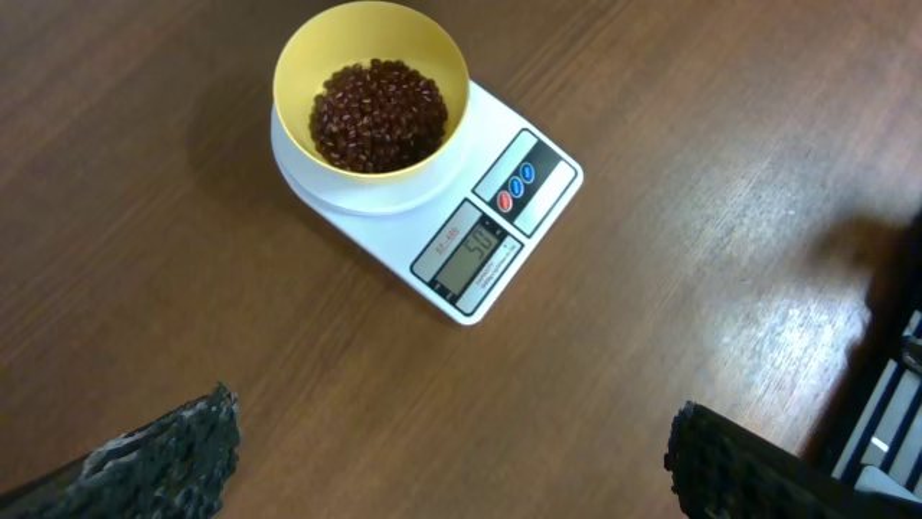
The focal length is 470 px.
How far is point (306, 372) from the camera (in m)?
0.328
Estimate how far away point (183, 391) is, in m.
0.319
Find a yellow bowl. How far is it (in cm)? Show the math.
Location: (360, 30)
Edge pixels: (285, 46), (454, 131)
Apparent size = √((454 - 285)² + (131 - 46)²) = 189 px
Physical size ≈ 11.7 cm
Depth = focal length × physical size / apparent size = 470 × 11.7 / 189 = 29.1 cm
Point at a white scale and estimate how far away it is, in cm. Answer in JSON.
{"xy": [453, 224], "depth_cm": 33.7}
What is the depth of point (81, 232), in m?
0.338
